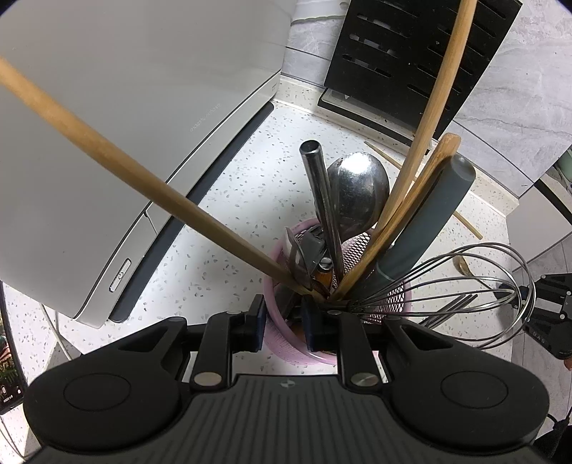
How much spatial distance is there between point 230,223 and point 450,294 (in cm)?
25.9

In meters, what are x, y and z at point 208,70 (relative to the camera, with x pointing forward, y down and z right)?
(0.168, -0.126, -0.060)

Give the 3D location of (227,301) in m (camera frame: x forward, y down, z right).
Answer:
(0.224, 0.055, -0.052)

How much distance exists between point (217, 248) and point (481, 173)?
0.40 m

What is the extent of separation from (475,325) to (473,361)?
27.1cm

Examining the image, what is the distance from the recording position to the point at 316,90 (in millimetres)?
342

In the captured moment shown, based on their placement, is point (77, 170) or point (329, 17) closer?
point (77, 170)

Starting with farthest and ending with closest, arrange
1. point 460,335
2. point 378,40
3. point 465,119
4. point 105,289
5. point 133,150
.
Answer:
point 465,119 > point 460,335 > point 378,40 > point 105,289 > point 133,150

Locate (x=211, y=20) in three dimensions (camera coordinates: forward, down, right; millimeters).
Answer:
(131, -146, -52)

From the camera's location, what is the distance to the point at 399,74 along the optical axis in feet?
0.79

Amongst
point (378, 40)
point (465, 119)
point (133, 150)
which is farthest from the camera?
point (465, 119)

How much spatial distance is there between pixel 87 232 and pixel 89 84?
0.08m

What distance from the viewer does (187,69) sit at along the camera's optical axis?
0.473ft

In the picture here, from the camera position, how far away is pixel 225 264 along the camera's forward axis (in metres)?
0.24

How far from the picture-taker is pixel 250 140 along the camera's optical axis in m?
0.32

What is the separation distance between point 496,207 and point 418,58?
299mm

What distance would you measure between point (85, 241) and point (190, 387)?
120 mm

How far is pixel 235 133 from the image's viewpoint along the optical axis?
0.29 m

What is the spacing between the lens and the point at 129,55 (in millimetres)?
91

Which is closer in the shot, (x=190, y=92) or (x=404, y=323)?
(x=404, y=323)

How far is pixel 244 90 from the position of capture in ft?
0.82

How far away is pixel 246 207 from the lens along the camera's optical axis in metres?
0.27

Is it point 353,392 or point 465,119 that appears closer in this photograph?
point 353,392
